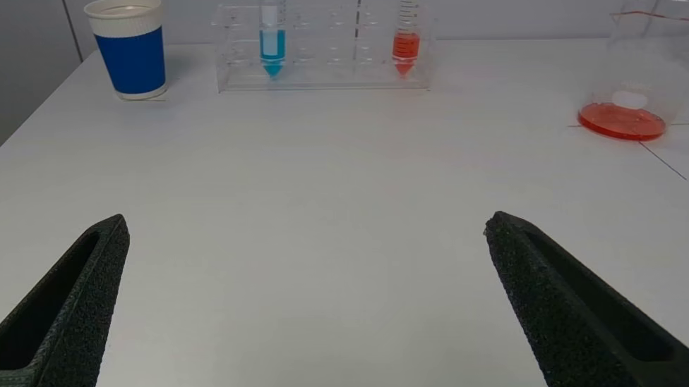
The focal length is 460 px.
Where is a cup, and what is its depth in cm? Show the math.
Position in the image: (126, 17)
Edge pixels: (100, 49), (162, 46)
Span in pixels = √((162 - 100)² + (49 - 46)²) = 62 px
Physical span ≈ 6.4 cm
Distance = focal length × physical span / span in pixels = 460 × 6.4 / 62 = 47.5 cm
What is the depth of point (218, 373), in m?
0.247
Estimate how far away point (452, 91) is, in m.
0.512
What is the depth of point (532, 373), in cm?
24.1
